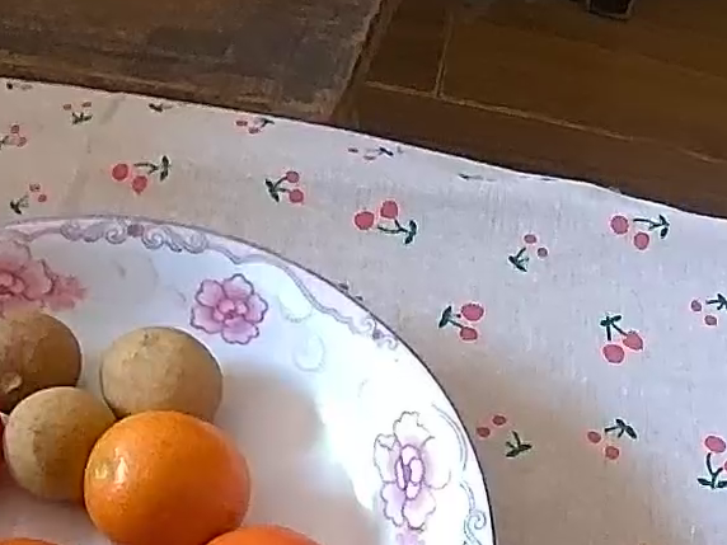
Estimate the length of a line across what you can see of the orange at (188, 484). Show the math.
Physical size ≈ 3.5 cm
Edge pixels: (84, 484), (249, 484)
Apparent size = 249 − 84 = 165 px
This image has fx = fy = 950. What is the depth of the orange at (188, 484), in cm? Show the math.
Distance = focal length × physical size / apparent size = 950 × 3.5 / 165 = 20.2 cm
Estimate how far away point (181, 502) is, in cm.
19.3
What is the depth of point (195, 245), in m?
0.24
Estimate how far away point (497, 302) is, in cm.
26.9
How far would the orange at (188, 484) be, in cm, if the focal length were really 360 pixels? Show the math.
Distance = focal length × physical size / apparent size = 360 × 3.5 / 165 = 7.6 cm
